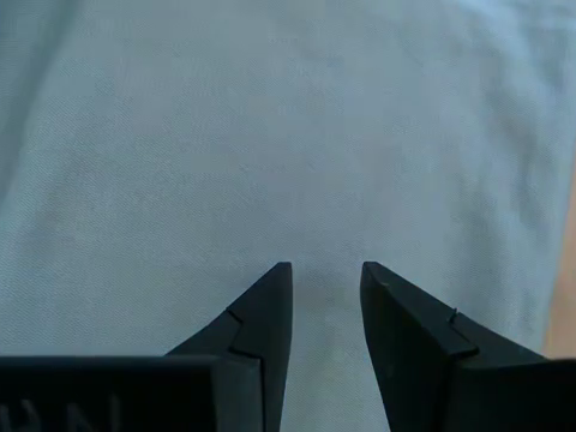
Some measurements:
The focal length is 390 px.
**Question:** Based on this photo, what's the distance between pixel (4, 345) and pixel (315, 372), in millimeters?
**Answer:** 86 mm

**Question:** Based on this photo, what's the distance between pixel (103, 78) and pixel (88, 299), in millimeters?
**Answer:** 63 mm

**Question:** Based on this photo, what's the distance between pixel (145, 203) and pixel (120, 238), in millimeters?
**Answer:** 12 mm

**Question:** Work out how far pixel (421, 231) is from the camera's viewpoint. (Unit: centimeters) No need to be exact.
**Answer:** 12 cm

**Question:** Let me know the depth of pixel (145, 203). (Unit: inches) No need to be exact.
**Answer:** 4 in

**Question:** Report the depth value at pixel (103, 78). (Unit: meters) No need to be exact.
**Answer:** 0.11 m

